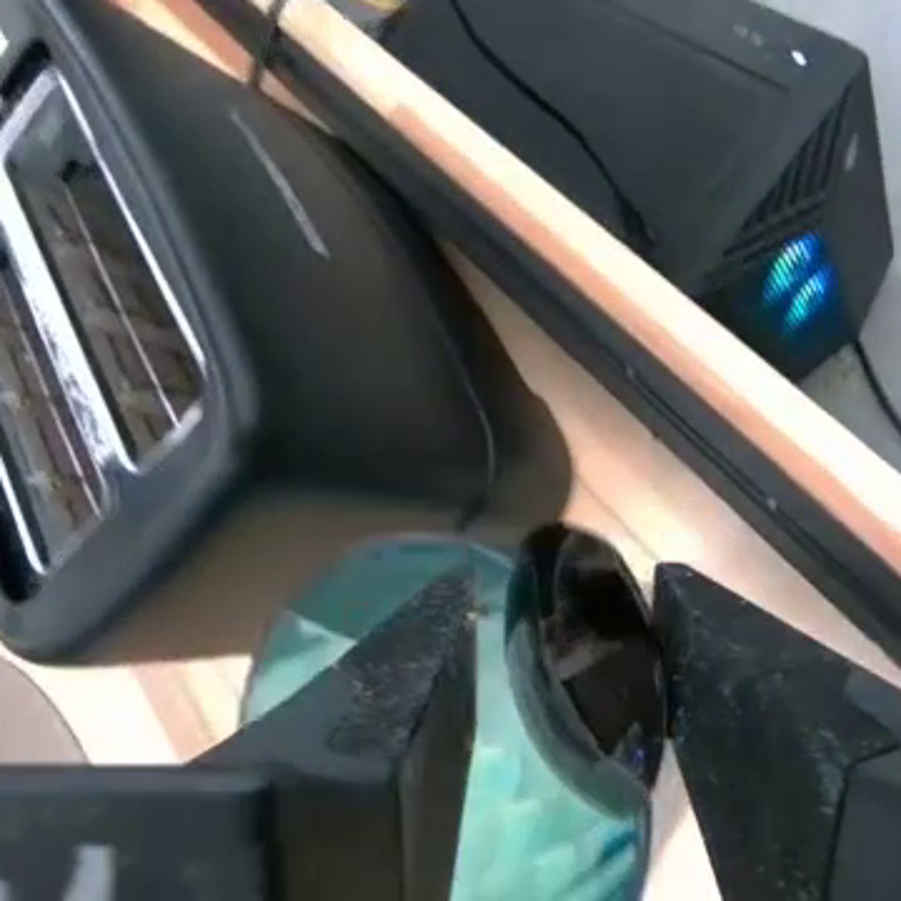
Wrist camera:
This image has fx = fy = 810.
How would the gripper need to translate, in its own coordinates, for its tips to touch the dark spoon at (571, 631)?
Left 0.1 centimetres; down 0.2 centimetres; back 0.7 centimetres

